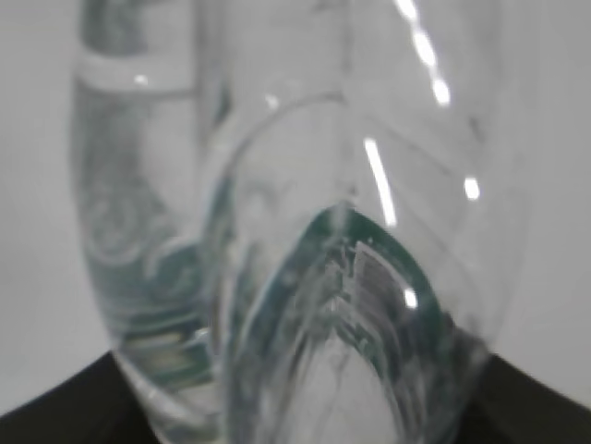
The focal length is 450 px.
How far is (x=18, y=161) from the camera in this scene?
9.41 inches

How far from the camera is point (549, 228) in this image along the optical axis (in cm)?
25.8

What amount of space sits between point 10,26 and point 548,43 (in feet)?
0.936

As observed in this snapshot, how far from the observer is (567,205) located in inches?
10.00

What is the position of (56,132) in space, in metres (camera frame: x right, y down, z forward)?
(-0.137, -0.042, 0.260)

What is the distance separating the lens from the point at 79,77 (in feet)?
0.842

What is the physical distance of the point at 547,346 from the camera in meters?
0.256

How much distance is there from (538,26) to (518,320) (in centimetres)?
16.9

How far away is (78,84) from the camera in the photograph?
0.845 ft

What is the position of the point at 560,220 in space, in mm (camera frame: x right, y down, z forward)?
(147, 8, 255)

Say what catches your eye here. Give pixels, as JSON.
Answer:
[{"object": "clear ribbed bottle", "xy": [305, 240]}]

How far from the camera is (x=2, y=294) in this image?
9.48 inches

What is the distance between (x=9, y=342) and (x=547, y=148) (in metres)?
0.319

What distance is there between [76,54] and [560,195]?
284 mm

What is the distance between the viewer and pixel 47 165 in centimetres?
25.8
